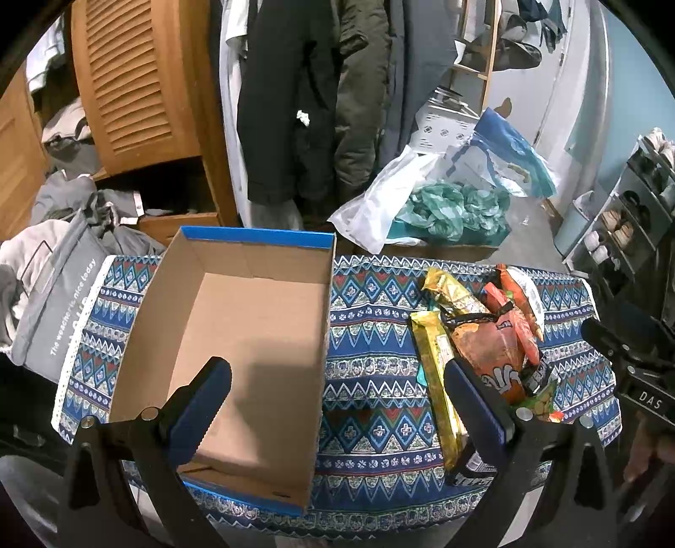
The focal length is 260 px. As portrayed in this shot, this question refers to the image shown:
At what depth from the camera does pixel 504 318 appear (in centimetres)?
28.7

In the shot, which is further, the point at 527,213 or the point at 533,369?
the point at 527,213

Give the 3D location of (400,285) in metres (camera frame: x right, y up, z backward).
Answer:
(0.103, -0.002, -0.402)

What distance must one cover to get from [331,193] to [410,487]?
0.589 metres

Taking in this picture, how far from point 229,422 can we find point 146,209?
2.751 feet

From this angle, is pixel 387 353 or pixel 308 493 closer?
pixel 308 493

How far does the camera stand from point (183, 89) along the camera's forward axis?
0.390 m

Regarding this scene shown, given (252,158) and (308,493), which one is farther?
(252,158)

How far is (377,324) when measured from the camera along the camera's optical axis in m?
0.353

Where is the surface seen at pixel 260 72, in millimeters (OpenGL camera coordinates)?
(-149, 412, -364)

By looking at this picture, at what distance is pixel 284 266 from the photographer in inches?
14.66

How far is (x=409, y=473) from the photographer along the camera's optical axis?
0.242 meters

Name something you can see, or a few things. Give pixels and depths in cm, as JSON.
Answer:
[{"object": "counter", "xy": [371, 371], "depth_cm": 31.3}]

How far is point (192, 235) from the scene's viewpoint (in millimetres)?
326

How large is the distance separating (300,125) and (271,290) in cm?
35.9

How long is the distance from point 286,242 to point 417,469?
1.097 ft

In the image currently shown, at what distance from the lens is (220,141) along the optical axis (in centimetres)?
60.1

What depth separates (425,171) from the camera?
1.935ft
